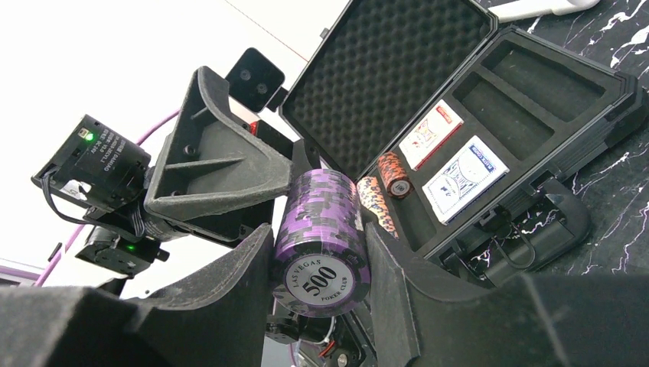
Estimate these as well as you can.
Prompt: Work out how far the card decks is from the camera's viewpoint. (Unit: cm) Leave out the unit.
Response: 37

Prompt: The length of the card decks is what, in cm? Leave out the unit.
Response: 9

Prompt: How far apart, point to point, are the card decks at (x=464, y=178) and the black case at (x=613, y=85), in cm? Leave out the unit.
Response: 15

